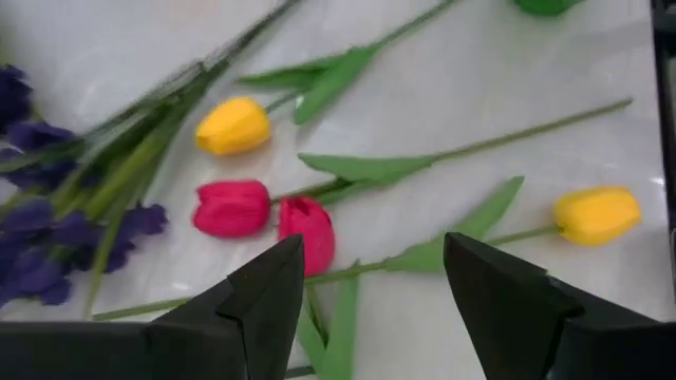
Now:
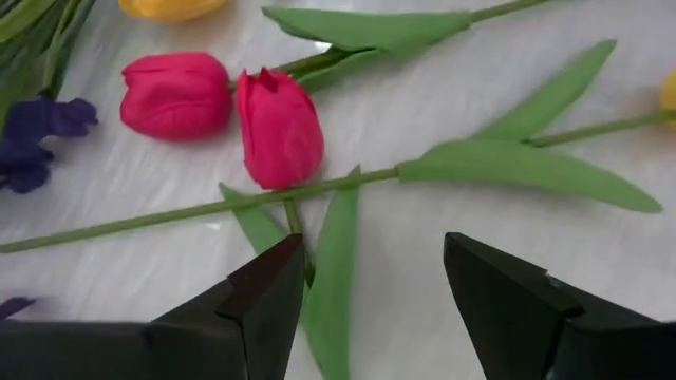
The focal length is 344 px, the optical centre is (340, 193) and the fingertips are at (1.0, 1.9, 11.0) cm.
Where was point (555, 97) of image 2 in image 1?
[487, 215]
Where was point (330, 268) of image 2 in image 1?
[339, 333]
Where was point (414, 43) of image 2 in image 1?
[395, 176]
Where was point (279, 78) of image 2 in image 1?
[309, 204]
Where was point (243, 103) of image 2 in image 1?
[285, 219]
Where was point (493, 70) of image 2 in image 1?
[447, 192]
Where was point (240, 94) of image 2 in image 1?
[282, 212]
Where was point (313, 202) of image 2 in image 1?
[326, 286]
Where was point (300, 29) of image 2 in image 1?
[320, 166]
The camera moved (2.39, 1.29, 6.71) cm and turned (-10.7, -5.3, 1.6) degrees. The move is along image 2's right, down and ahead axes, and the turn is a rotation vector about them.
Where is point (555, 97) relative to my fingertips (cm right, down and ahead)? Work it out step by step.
In image 1: (487, 215)
Lens distortion: small
With the camera's turn undone = (487, 215) rotated by (10.7, 5.3, -1.6) degrees = (527, 145)
Disparity in y = 145 - 97 = 48 px
Pixels from centre = 145 - 193 = -48 px
Depth = (focal length * move down - pixels from centre * move ahead) / disparity = (344 * 1.29 - (-48) * 6.71) / 48 = (443.76 - (-322.08)) / 48 = 765.84 / 48 = 16.0 cm
Right of the camera = (x - centre x) * depth / focal length = (555 - 340) * 16.0 / 344 = 10.0 cm
Down from the camera = (y - centre y) * depth / focal length = (97 - 193) * 16.0 / 344 = -4.5 cm
From the fingertips = (right, down, depth) - fingertips = (10.0, -4.5, 16.0) - (1.0, 1.9, 11.0) = (9.0, -6.4, 5.0) cm
Between the fingers? no
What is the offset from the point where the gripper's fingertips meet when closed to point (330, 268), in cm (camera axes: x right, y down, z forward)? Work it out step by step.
In image 1: (339, 333)
Lens distortion: small
With the camera's turn undone = (339, 333) rotated by (10.7, 5.3, -1.6) degrees = (373, 263)
Disparity in x = 373 - 330 = 43 px
Pixels from centre = 373 - 340 = 33 px
Depth = (focal length * move right - pixels from centre * move ahead) / disparity = (344 * 2.39 - 33 * 6.71) / 43 = (822.16 - 221.43) / 43 = 600.73 / 43 = 14.0 cm
Right of the camera = (x - centre x) * depth / focal length = (330 - 340) * 14.0 / 344 = -0.4 cm
Down from the camera = (y - centre y) * depth / focal length = (268 - 193) * 14.0 / 344 = 3.1 cm
From the fingertips = (right, down, depth) - fingertips = (-0.4, 3.1, 14.0) - (1.0, 1.9, 11.0) = (-1.4, 1.2, 3.0) cm
Between the fingers? no
